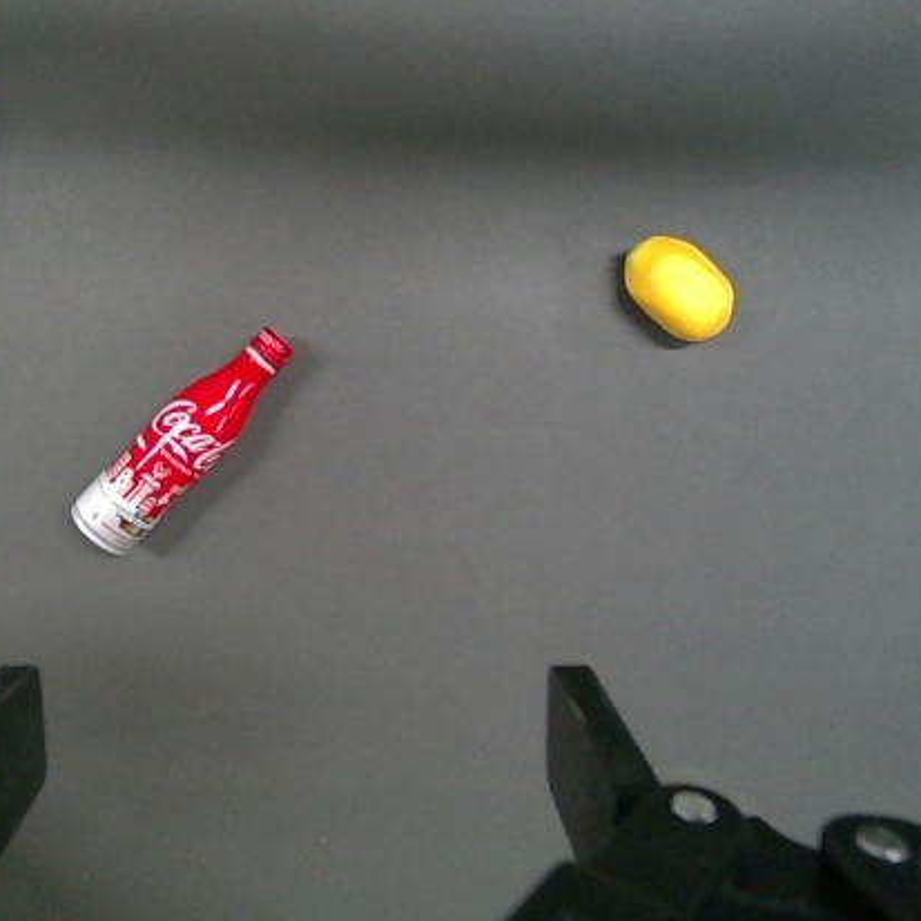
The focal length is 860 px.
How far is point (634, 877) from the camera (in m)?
0.08
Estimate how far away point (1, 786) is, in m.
0.12
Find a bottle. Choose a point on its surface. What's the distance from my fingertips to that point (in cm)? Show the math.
Where the fingertips would meet: pixel (286, 682), depth ≈ 15.5 cm
Bottle: pixel (199, 424), depth ≈ 59.8 cm
Forward = object depth − fingertip depth = 59.8 − 15.5 = 44.3 cm
Right of the fingertips ≈ -8.8 cm
Down from the fingertips ≈ -2.7 cm
Straight-line distance = √(forward² + right² + down²) = √(44.3² + (-8.8)² + (-2.7)²) = 45.2 cm
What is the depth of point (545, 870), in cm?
63.7
